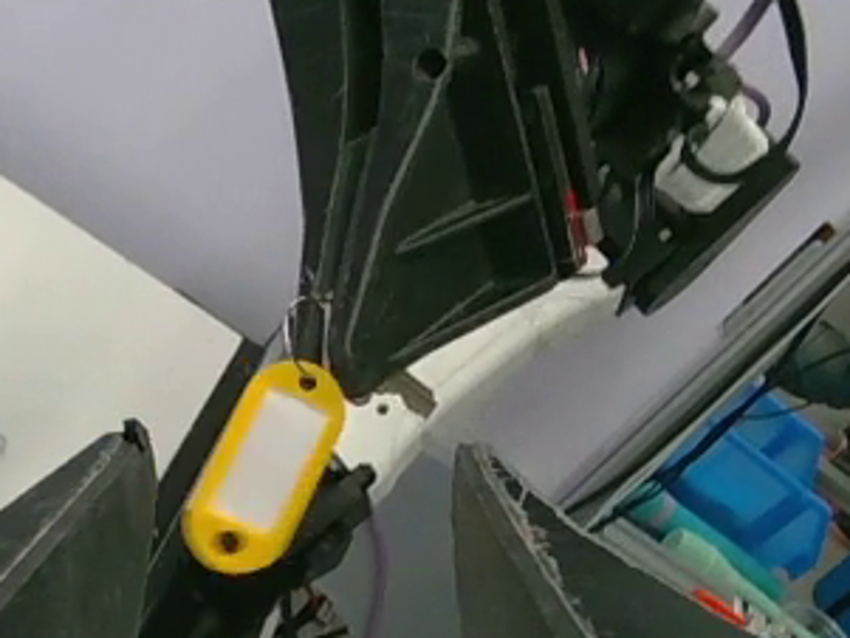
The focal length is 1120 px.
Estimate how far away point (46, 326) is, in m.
0.790
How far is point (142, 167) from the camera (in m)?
0.905
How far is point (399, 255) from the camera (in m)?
0.247
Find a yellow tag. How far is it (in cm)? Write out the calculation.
Position in the image: (247, 503)
Opposite edges: (216, 568), (315, 369)
Size in pixels = sqrt((315 - 216)**2 + (568 - 369)**2) = 222 px
Real size ~ 4.7 cm
Depth = focal length * real size / size in pixels = 1120 * 4.7 / 222 = 23.7 cm
